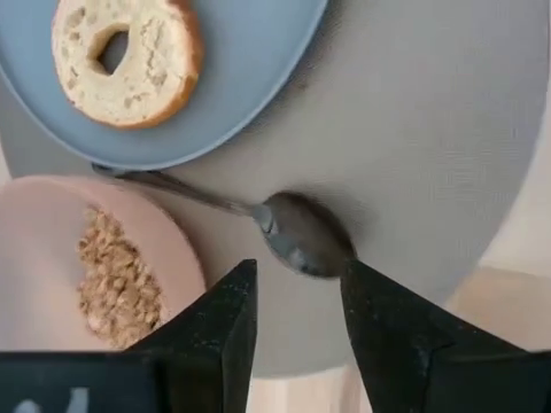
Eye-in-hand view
**Question:** Find the depth of pixel column 504, row 51.
**Answer:** About 15.9 cm.

**Question:** Can you tell how far pixel column 311, row 373 is from the camera?
**Answer:** About 22.9 cm.

**Question:** How far away from the viewer does pixel column 292, row 225 sit?
**Answer:** About 19.4 cm.

**Question:** Is pixel column 503, row 217 nearer to the camera than pixel column 175, row 184, or the other way round?
**Answer:** Pixel column 503, row 217.

**Question:** I want to know how far pixel column 311, row 373 is from pixel column 250, row 277.
**Answer:** About 16.4 cm.

**Question:** I need to know: is pixel column 250, row 277 nearer the camera than pixel column 146, row 85 is?
**Answer:** Yes.

**Question:** Could you tell me how far apart pixel column 503, row 217 and pixel column 146, row 85 really are?
**Answer:** About 19.3 cm.

